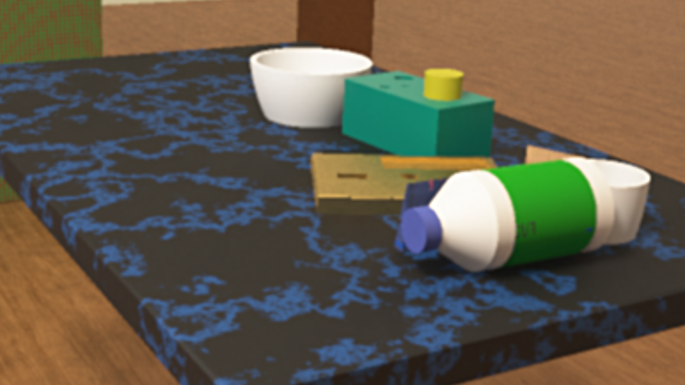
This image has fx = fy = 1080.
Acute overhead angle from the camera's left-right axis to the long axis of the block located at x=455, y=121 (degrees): 52
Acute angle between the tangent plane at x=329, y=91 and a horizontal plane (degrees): 79
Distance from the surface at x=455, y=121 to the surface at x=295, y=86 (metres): 0.175
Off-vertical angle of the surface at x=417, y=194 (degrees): 0
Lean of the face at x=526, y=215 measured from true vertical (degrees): 22
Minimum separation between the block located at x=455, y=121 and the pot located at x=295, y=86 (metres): 0.010
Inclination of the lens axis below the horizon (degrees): 19
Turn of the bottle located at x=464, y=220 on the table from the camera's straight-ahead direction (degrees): 60
